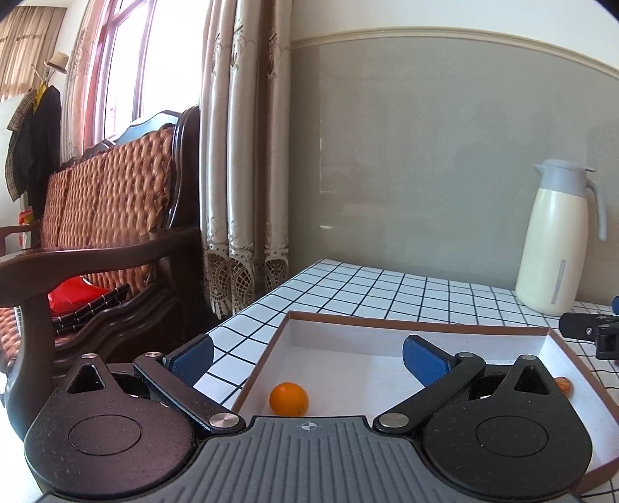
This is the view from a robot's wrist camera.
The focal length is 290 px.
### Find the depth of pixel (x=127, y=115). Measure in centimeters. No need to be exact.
about 123cm

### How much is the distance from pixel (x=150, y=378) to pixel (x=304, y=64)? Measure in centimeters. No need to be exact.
about 75cm

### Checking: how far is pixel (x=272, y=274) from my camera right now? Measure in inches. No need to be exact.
about 26in

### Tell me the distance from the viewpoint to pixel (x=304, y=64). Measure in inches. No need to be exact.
about 23in

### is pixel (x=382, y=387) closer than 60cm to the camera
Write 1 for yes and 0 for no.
1

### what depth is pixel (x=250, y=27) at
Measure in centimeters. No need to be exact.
about 47cm

